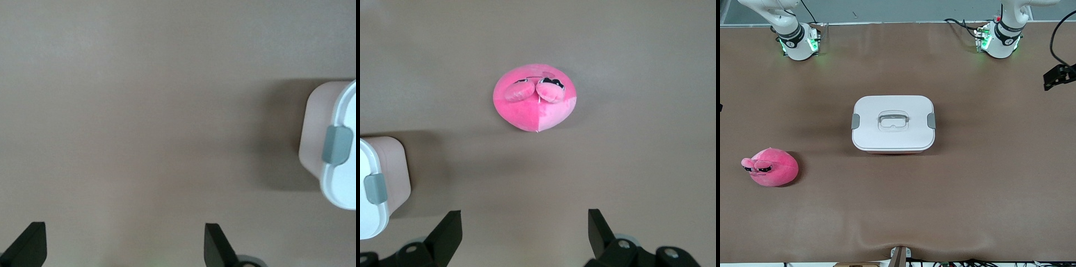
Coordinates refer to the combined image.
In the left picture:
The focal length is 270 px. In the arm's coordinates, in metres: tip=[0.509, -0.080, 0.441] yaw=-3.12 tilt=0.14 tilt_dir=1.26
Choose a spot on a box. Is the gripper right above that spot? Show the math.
Box: pixel (338, 146)
Spot straight below the gripper: (146, 118)
Gap right in the image ≈ 0.318 m
Gap up in the image ≈ -0.021 m
Image right, in the arm's axes = (cos(yaw), sin(yaw)) = (cos(-3.12), sin(-3.12)) = (-1.000, -0.022)
Image up, in the arm's axes = (-sin(yaw), cos(yaw)) = (0.022, -1.000)
Move = gap right * image right + gap up * image up = 0.318 * (-1.000, -0.022) + (-0.021) * (0.022, -1.000) = (-0.318, 0.014) m
Target = tip + move = (0.509, -0.080) + (-0.318, 0.014) = (0.191, -0.066) m
Length of the move = sqrt((-0.318)^2 + 0.014^2) = 0.318 m
Lined up (within 0.02 m)? 0.318 >= 0.02, so no
